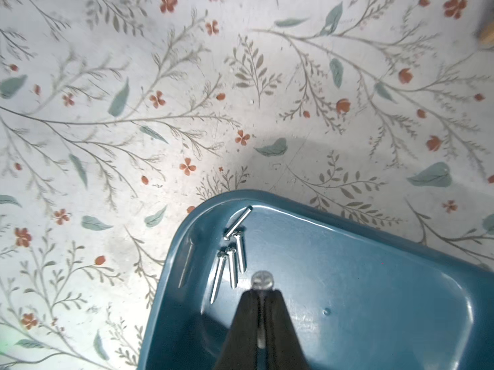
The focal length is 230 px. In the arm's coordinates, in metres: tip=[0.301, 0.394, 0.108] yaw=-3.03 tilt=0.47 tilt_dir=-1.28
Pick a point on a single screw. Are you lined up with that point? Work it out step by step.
Single screw: at (262, 279)
Going straight down, the gripper lands at: (277, 238)
Offset right in the picture ≈ -0.002 m
Offset up in the picture ≈ 0.008 m (as if seen from straight overhead; perspective puts the point's pixel below the landing spot)
Picture right, in the arm's axes = (cos(yaw), sin(yaw)) = (cos(-3.03), sin(-3.03)) = (-0.994, -0.111)
Picture up, in the arm's axes = (-sin(yaw), cos(yaw)) = (0.111, -0.994)
Move = offset right · picture right + offset up · picture up = -0.002 · (-0.994, -0.111) + 0.008 · (0.111, -0.994) = (0.003, -0.008) m
Target = tip + move = (0.301, 0.394) + (0.003, -0.008) = (0.304, 0.386) m
Length of the move = √(0.003² + (-0.008)²) = 0.009 m
Lined up (within 0.02 m)? 0.009 < 0.02, so yes
